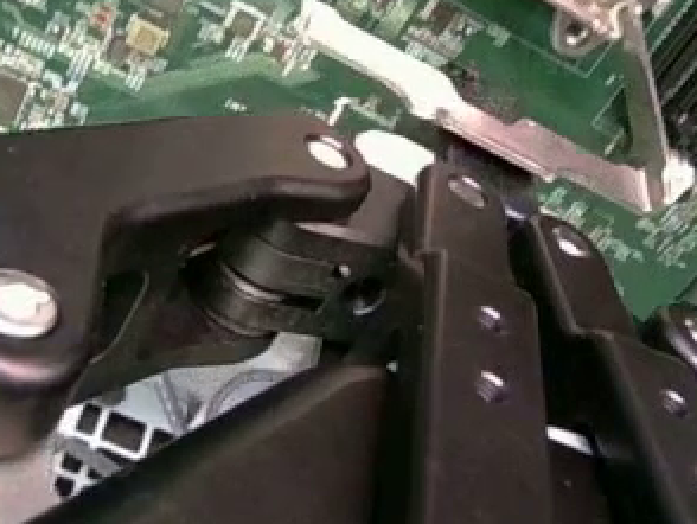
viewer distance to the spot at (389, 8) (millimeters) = 187
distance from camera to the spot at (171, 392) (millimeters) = 273
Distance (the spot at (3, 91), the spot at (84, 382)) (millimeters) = 126
